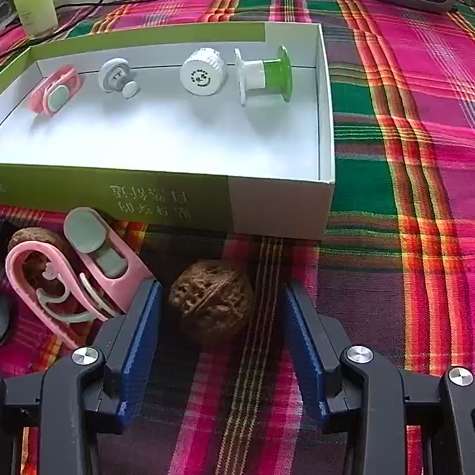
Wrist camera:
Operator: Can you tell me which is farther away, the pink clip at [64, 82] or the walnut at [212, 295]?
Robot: the pink clip
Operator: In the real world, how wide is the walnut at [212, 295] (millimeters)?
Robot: 29 millimetres
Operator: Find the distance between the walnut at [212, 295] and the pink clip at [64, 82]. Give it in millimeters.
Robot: 208 millimetres
